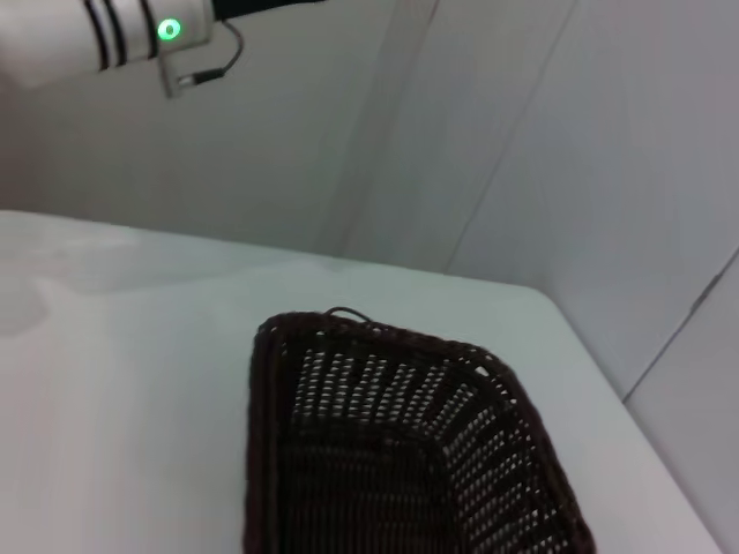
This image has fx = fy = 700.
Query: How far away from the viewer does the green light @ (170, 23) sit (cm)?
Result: approx. 47.5cm
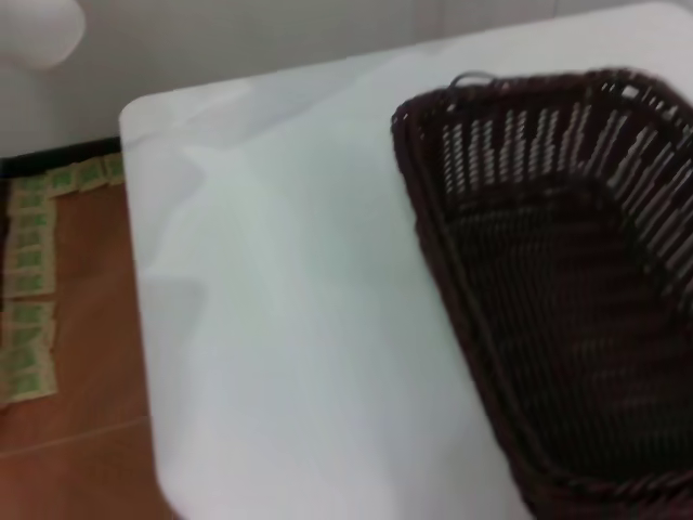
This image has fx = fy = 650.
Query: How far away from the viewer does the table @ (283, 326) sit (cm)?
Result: approx. 43.6cm
